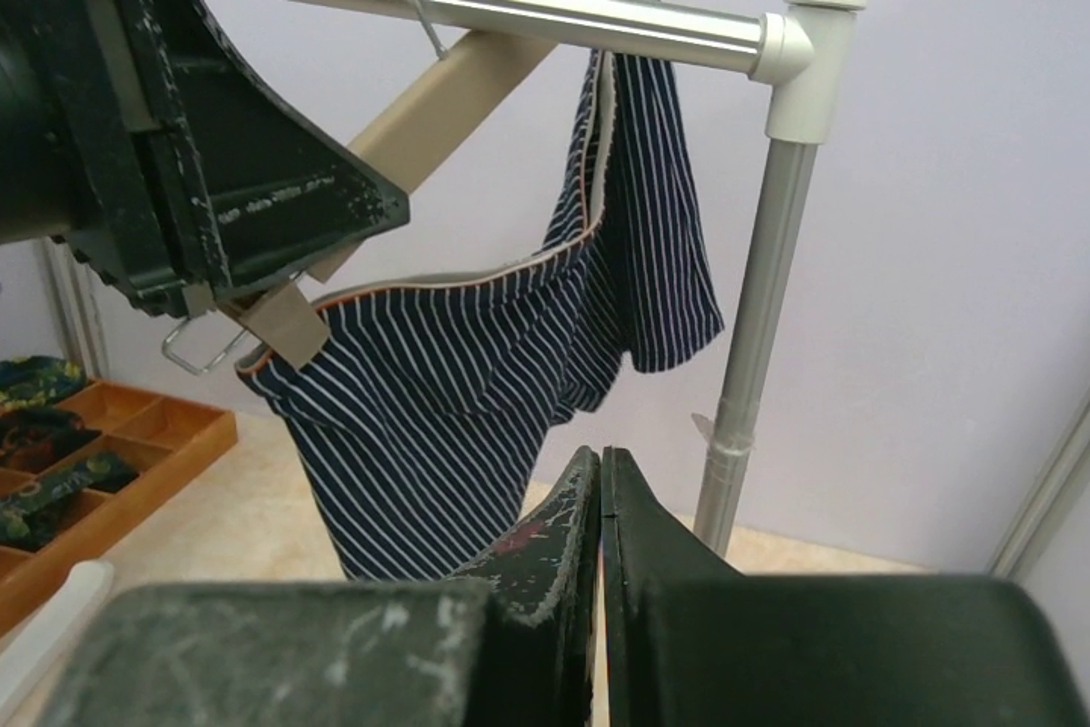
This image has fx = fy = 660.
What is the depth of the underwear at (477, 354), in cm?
33.8
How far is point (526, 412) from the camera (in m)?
0.382
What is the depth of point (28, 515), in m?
0.603
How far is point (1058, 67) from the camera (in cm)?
57.2
